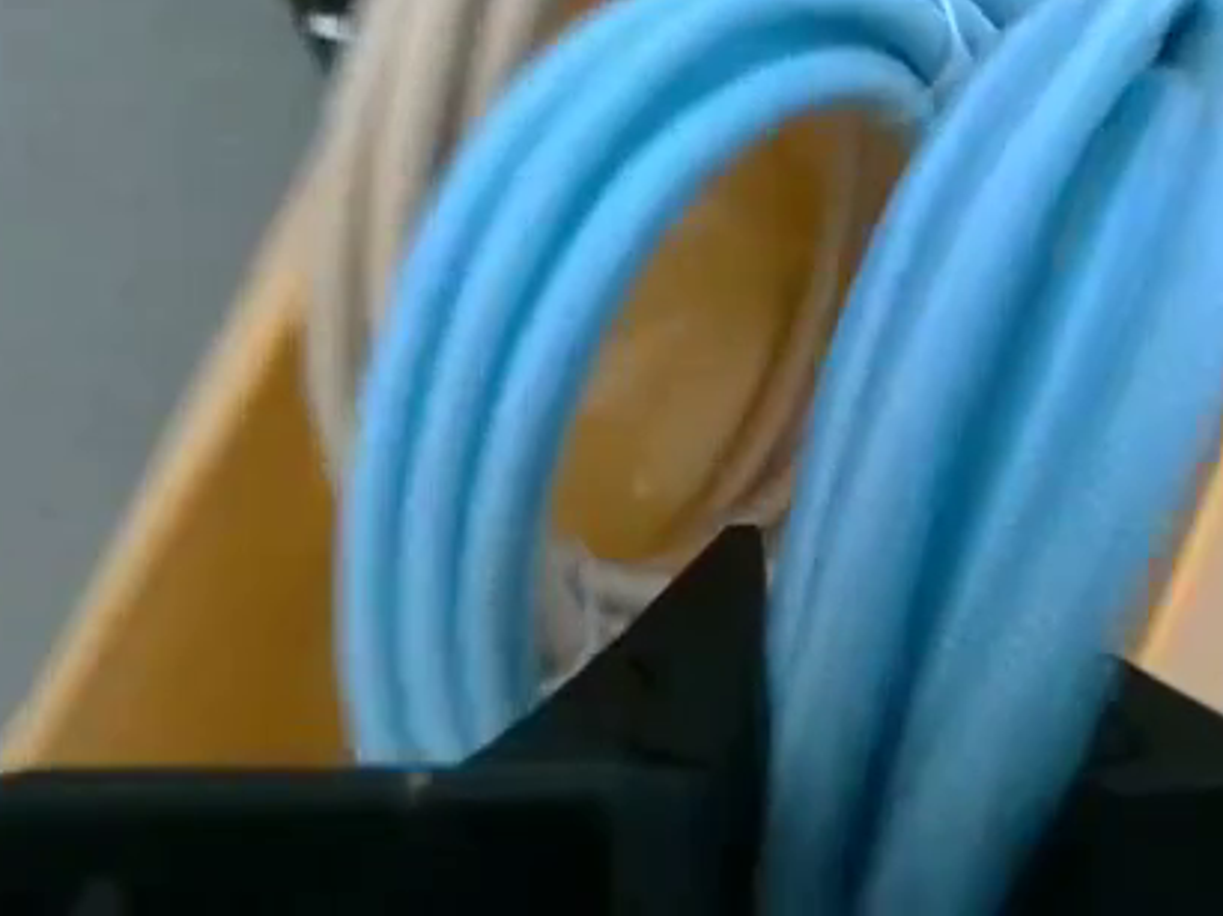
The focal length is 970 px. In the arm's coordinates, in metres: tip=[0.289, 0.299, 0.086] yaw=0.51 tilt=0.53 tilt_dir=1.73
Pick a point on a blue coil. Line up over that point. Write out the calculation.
Blue coil: at (944, 592)
Where the gripper would land: (815, 556)
Offset right in the picture ≈ -0.002 m
Offset up in the picture ≈ -0.002 m
Picture right, in the arm's axes = (cos(yaw), sin(yaw)) = (cos(0.51), sin(0.51)) = (0.873, 0.488)
Picture up, in the arm's axes = (-sin(yaw), cos(yaw)) = (-0.488, 0.873)
Move = offset right × picture right + offset up × picture up = -0.002 × (0.873, 0.488) + (-0.002) × (-0.488, 0.873) = (-0.001, -0.003) m
Target = tip + move = (0.289, 0.299) + (-0.001, -0.003) = (0.288, 0.296) m
Distance to move = √((-0.001)² + (-0.003)²) = 0.003 m
Lined up to begin with (within 0.02 m)? 0.003 < 0.02, so yes
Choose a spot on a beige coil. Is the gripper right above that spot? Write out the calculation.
Beige coil: at (436, 114)
Where the gripper would land: (815, 556)
Offset right in the picture ≈ -0.043 m
Offset up in the picture ≈ 0.046 m
Picture right, in the arm's axes = (cos(yaw), sin(yaw)) = (cos(0.51), sin(0.51)) = (0.873, 0.488)
Picture up, in the arm's axes = (-sin(yaw), cos(yaw)) = (-0.488, 0.873)
Move = offset right × picture right + offset up × picture up = -0.043 × (0.873, 0.488) + 0.046 × (-0.488, 0.873) = (-0.060, 0.019) m
Target = tip + move = (0.289, 0.299) + (-0.060, 0.019) = (0.229, 0.318) m
Distance to move = √((-0.060)² + 0.019²) = 0.063 m
Lined up (within 0.02 m)? 0.063 ≥ 0.02, so no
